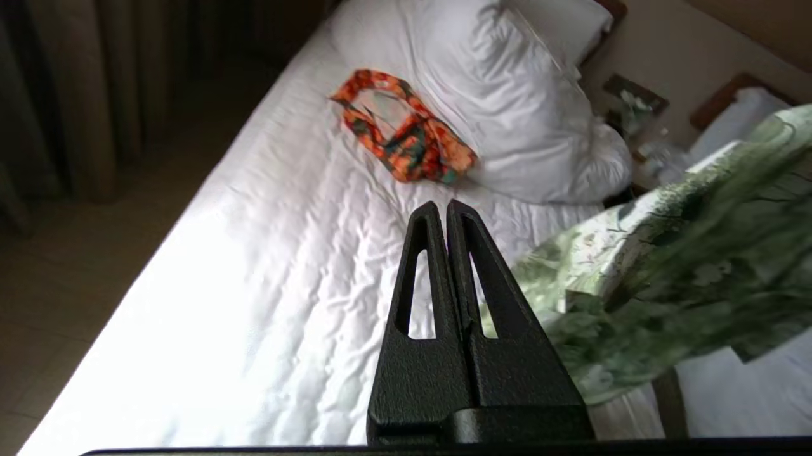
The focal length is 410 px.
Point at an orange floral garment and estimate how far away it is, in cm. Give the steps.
Location: (421, 152)
Endpoints: (375, 156), (425, 107)
Size in pixels = √((425 − 375)² + (156 − 107)²) = 70 px
Real size ≈ 20.3 cm
Depth = focal length × real size / size in pixels = 410 × 20.3 / 70 = 118.9 cm
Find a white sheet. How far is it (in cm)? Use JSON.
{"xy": [229, 361], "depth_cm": 66.7}
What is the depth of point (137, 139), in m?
1.43
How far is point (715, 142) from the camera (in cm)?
195.5
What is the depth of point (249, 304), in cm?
74.2
